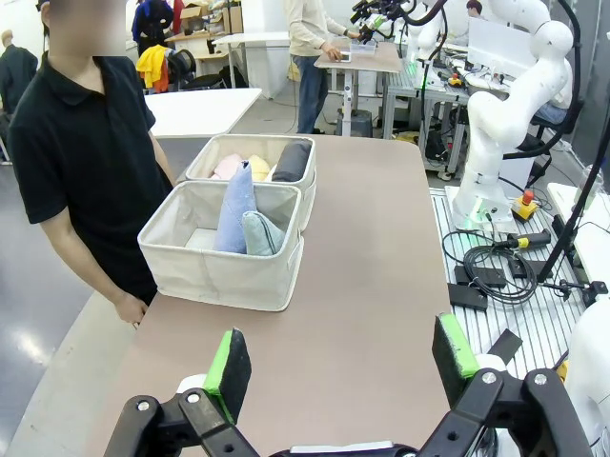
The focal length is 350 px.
What's the range from the camera to point (538,245)? In inches, please. Digits only.
Answer: 36.2
What's the as-the-crow-flies distance from point (87,432) to point (494,74)? In inches, please. Digits only.
Answer: 126.7
Any idea how far point (131,392) is from point (538,245)? In inches, please. Digits only.
Answer: 45.3
What's the distance to point (482,246) from the camera position? In inches, please. Digits only.
Answer: 37.2
Report the point-to-point distance between point (341,412) and point (463,129). In inches, please. Digits only.
Answer: 100.2
Estimate how far from the lens point (463,129) is. In inches, please. Digits only.
Answer: 96.2
